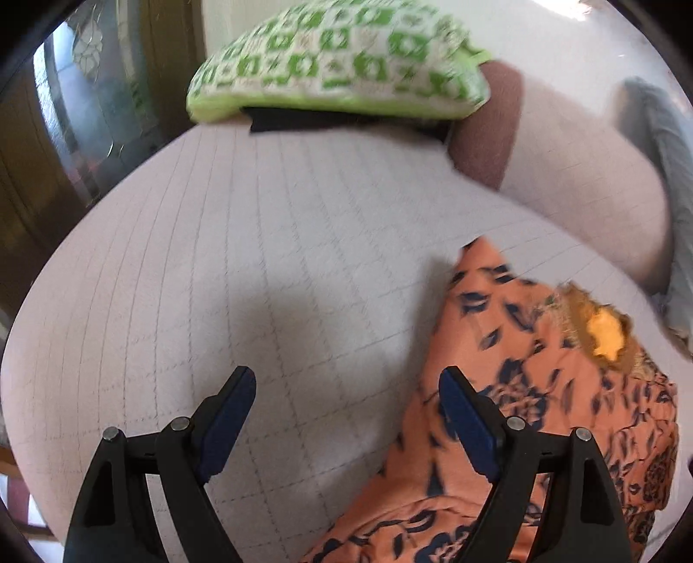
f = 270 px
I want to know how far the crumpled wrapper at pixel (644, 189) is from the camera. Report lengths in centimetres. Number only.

not in this picture

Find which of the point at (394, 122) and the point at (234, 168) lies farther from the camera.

point at (394, 122)

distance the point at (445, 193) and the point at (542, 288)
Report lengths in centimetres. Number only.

16.2

